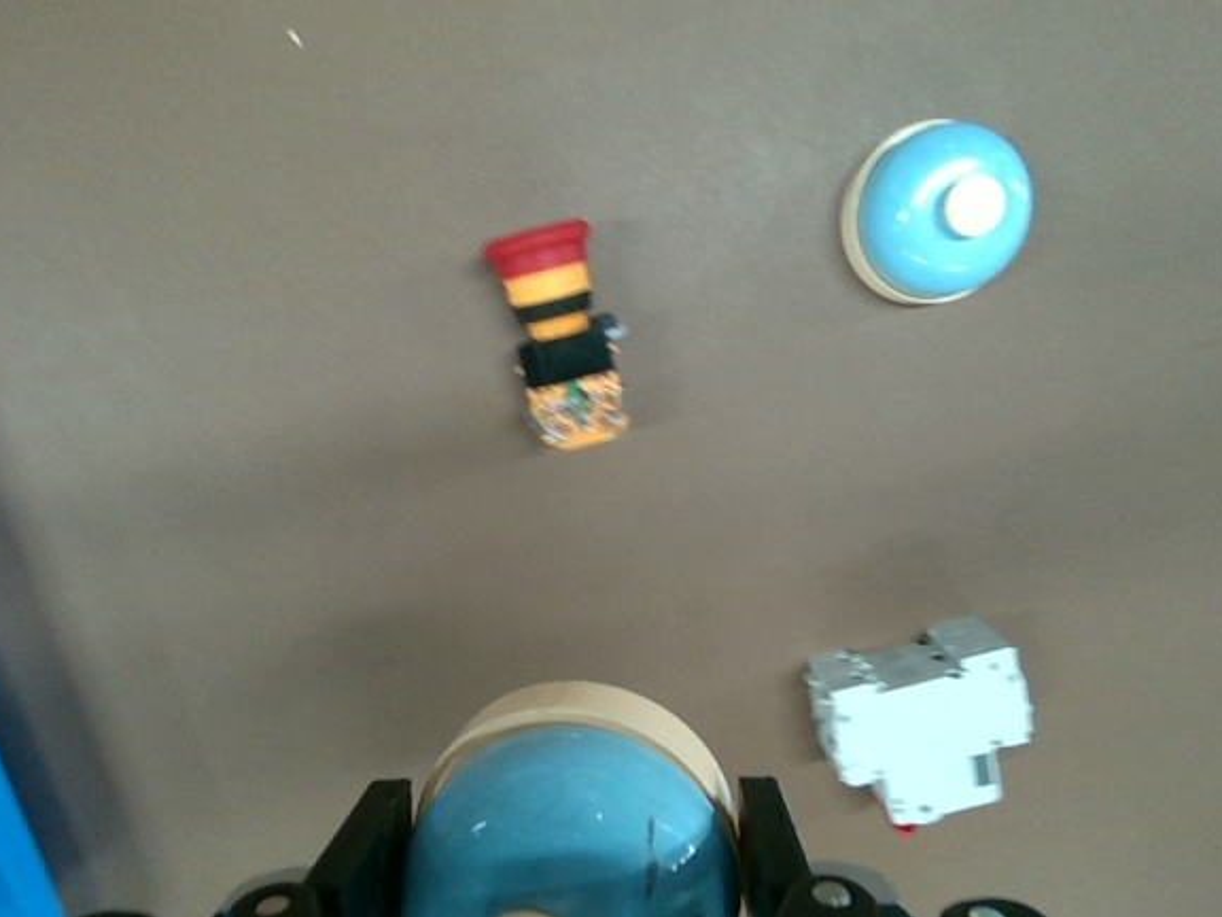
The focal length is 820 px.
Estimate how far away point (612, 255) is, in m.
0.309
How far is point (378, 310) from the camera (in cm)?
30.9
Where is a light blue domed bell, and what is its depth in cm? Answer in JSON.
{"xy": [940, 200], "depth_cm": 27.3}
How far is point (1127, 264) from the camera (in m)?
0.320
